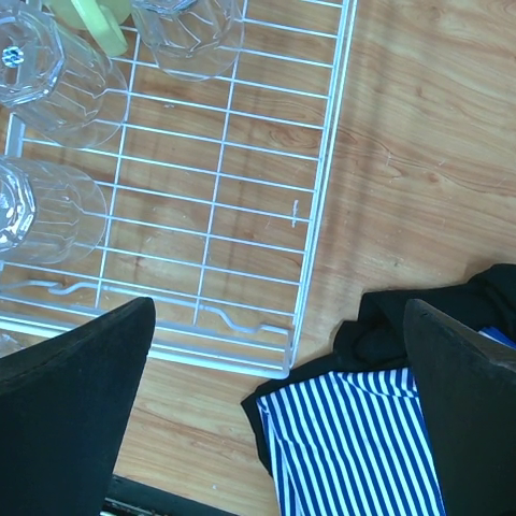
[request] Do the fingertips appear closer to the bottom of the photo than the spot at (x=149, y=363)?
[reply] Nope.
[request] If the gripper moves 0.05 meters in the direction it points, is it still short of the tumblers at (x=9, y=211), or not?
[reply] Yep.
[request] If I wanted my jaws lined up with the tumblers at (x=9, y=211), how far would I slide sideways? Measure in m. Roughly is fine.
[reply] left 0.18
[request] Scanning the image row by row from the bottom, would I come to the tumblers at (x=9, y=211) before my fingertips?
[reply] Nope.
